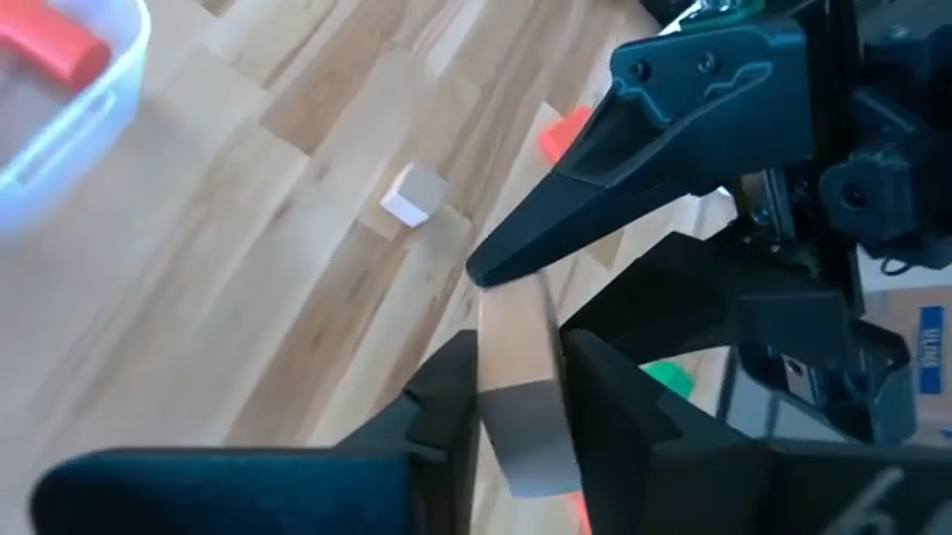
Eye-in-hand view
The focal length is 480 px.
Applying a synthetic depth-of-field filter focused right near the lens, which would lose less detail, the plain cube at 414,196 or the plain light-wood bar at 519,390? the plain light-wood bar
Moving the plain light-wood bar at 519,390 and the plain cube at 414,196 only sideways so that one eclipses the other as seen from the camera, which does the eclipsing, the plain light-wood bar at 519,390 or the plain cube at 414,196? the plain light-wood bar
